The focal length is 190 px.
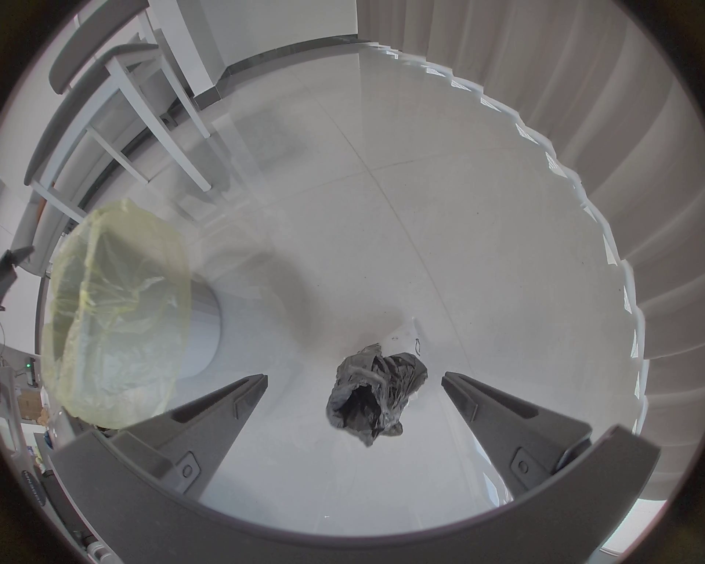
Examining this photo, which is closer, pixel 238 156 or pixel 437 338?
pixel 437 338

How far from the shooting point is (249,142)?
0.456m

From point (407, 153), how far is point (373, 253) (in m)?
0.283

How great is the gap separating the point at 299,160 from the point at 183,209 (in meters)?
0.350

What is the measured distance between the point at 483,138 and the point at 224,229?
0.743 metres

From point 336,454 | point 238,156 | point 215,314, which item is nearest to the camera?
point 336,454

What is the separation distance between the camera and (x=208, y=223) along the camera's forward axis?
0.368 metres

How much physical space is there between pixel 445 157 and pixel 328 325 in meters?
0.465

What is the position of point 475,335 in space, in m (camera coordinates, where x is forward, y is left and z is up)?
(0.264, -0.196, -0.084)

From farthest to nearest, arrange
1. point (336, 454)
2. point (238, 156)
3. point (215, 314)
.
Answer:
point (238, 156), point (215, 314), point (336, 454)

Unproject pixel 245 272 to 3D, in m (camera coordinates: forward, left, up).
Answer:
(0.322, 0.198, 0.019)

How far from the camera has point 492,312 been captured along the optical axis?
10.72 inches

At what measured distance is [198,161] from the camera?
1.523ft

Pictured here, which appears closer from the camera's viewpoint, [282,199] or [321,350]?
[321,350]

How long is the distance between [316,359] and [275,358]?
67 mm

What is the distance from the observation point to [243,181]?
1.308ft

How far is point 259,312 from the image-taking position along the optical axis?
29.8cm

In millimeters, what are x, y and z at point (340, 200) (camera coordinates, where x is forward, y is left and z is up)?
(355, 24, 161)

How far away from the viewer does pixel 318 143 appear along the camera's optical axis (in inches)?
16.60

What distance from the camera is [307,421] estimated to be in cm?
24.1

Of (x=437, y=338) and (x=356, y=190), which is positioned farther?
(x=356, y=190)

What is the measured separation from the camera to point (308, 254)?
1.059ft

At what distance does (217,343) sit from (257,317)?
9.3 centimetres
